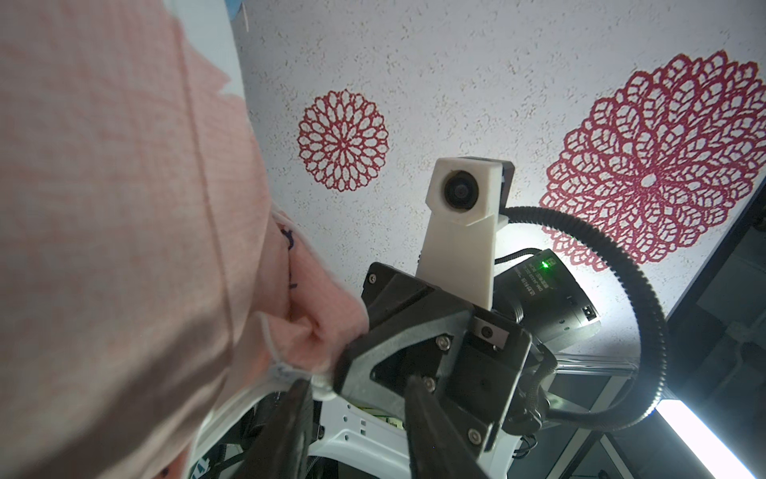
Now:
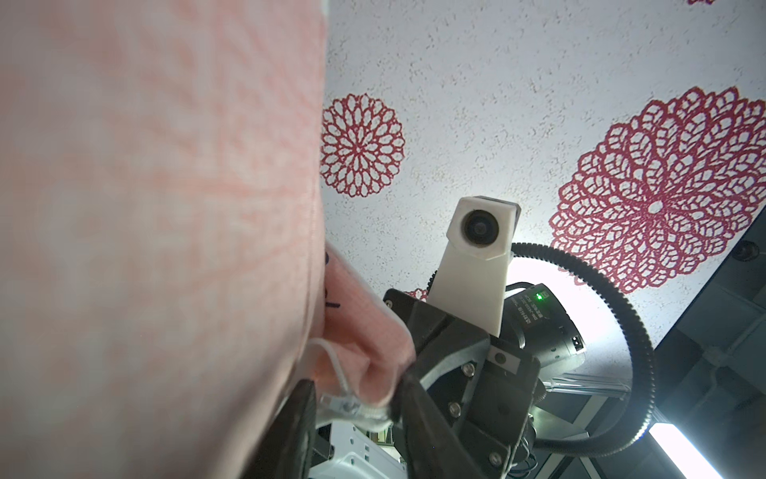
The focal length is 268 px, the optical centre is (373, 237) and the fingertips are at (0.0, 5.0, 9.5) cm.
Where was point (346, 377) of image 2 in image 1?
[276, 345]
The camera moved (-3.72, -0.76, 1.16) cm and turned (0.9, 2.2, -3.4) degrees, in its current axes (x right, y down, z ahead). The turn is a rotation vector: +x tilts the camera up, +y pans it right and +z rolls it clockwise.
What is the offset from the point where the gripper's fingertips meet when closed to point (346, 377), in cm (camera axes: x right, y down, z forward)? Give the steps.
Same point in image 1: (276, 345)
Lens distortion: small
Without the rotation = (276, 345) rotated by (-0.9, -2.2, 3.4) degrees = (257, 345)
Disparity in x = 257 - 346 = -89 px
Pixels from centre = 257 - 373 = -116 px
Depth = (focal length × move right - pixels from centre × move ahead) / disparity = (268 × (-3.72) - (-116) × 1.16) / (-89) = (-996.96 - (-134.56)) / (-89) = -862.4 / (-89) = 9.7 cm
Right of the camera ≈ -1.0 cm
Down from the camera ≈ 4.7 cm
From the fingertips = (right, down, depth) - fingertips = (-1.0, 4.7, 9.7) - (0.0, 5.0, 9.5) = (-1.0, -0.3, 0.2) cm
Would closing now pinch that exact spot? yes
